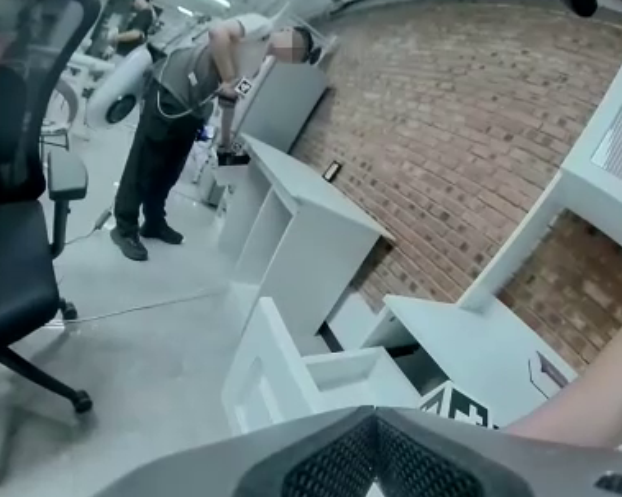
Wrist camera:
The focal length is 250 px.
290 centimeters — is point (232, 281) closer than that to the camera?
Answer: yes
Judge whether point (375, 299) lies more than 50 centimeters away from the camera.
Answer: yes
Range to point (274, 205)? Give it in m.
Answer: 1.215 meters
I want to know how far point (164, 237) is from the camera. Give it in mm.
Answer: 1546 millimeters
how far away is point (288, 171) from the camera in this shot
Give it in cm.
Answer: 122.6 centimeters
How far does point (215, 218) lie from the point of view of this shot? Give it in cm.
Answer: 198.1 centimeters
